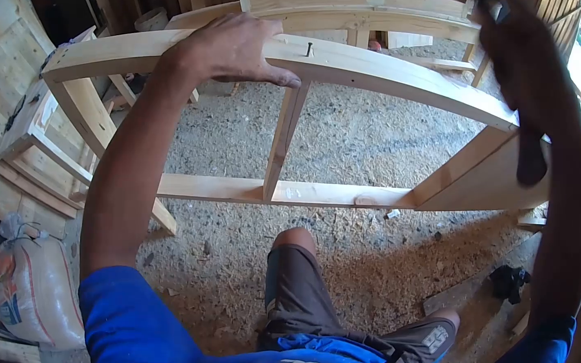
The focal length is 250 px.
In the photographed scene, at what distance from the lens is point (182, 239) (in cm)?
103.8

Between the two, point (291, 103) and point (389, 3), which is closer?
point (291, 103)

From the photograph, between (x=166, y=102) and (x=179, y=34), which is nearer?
(x=166, y=102)

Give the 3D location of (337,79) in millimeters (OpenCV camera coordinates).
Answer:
(62, -134, 305)

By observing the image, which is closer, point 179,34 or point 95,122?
point 179,34

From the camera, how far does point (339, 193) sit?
71.8cm

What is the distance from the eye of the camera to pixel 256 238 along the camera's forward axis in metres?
1.015

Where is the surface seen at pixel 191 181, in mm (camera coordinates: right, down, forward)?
(-270, 1, 647)

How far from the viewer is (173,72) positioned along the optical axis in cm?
20.6

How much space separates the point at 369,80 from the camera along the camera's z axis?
1.002 ft

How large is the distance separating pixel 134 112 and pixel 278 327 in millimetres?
577

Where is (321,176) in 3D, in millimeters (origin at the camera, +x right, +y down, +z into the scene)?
(138, -21, 1113)

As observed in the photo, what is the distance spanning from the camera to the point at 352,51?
1.009 ft

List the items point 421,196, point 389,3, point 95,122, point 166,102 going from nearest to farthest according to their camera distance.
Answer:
1. point 166,102
2. point 95,122
3. point 421,196
4. point 389,3

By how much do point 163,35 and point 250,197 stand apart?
46.6cm

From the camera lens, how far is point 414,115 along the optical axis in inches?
49.52

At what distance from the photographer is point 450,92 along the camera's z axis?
32.8 centimetres

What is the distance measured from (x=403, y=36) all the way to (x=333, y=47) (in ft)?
5.731

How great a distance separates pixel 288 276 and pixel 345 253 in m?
0.395

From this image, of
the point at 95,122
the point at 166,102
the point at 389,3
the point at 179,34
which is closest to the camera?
the point at 166,102

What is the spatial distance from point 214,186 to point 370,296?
697mm

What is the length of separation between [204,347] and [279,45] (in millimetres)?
1066

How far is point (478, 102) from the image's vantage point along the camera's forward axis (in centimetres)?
34.7
